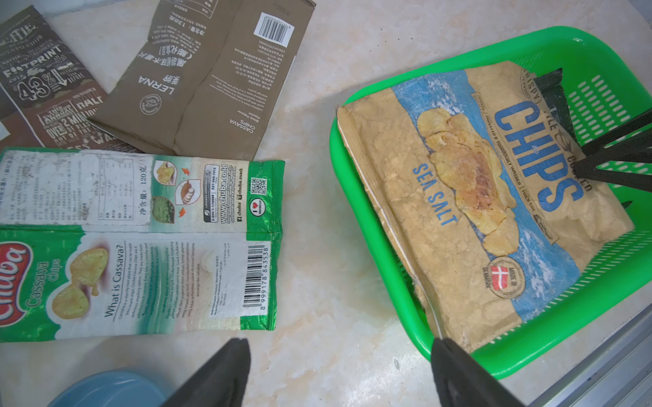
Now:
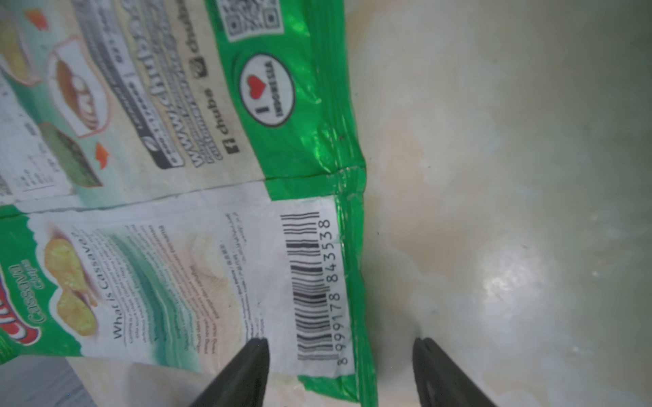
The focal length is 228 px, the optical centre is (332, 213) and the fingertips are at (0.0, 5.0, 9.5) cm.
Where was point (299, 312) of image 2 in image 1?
[247, 285]
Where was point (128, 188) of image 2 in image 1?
[186, 226]
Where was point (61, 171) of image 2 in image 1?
[148, 214]
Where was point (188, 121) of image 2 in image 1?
[228, 209]
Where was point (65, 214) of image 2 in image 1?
[125, 234]
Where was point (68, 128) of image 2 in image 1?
[174, 201]
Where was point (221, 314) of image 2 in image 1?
[201, 293]
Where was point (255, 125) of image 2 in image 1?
[250, 214]
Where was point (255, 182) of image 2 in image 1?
[242, 232]
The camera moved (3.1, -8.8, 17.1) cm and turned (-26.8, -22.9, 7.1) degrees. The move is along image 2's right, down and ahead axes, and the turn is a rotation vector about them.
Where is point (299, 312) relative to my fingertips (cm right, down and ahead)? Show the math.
Same point in image 1: (247, 285)
Lens distortion: small
Corrected for the turn = (247, 285) rotated by (26.8, 22.9, -7.1) degrees = (347, 177)
Disparity in y = 177 − 312 = -135 px
Pixels from centre = 177 − 213 = -36 px
Depth = (focal length × move down − pixels from centre × move ahead) / disparity = (228 × (-8.8) − (-36) × 17.1) / (-135) = (-2006.4 − (-615.6)) / (-135) = -1390.8 / (-135) = 10.3 cm
Right of the camera ≈ -1.5 cm
Down from the camera ≈ 4.2 cm
Offset = (right, down, depth) − fingertips = (-1.5, 4.2, 10.3) − (0.0, 5.0, 9.5) = (-1.5, -0.8, 0.8) cm
Would the fingertips close on that exact spot? maybe
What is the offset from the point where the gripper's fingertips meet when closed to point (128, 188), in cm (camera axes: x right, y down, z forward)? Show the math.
Same point in image 1: (186, 226)
Lens distortion: small
Corrected for the turn = (186, 226) rotated by (26.8, 22.9, -7.1) degrees = (285, 131)
Disparity in x = 285 − 128 = 157 px
Pixels from centre = 285 − 332 = -47 px
Depth = (focal length × move right − pixels from centre × move ahead) / disparity = (228 × 3.1 − (-47) × 17.1) / 157 = (706.8 − (-803.7)) / 157 = 1510.5 / 157 = 9.6 cm
Right of the camera = (x − centre x) × depth / focal length = (128 − 332) × 9.6 / 228 = -8.6 cm
Down from the camera = (y − centre y) × depth / focal length = (188 − 213) × 9.6 / 228 = -1.1 cm
Offset = (right, down, depth) − fingertips = (-8.6, -1.1, 9.6) − (0.0, 5.0, 9.5) = (-8.6, -6.1, 0.1) cm
Would the fingertips close on that exact spot? no
